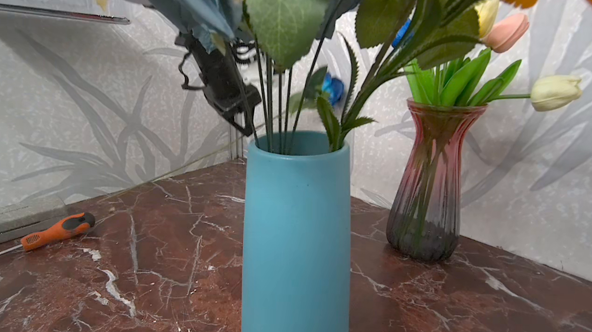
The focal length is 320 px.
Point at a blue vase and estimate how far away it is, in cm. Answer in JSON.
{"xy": [296, 268], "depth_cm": 21.8}
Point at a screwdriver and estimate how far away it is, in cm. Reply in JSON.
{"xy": [74, 224], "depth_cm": 51.7}
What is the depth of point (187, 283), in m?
0.425
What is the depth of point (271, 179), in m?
0.204
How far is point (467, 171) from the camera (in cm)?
56.1
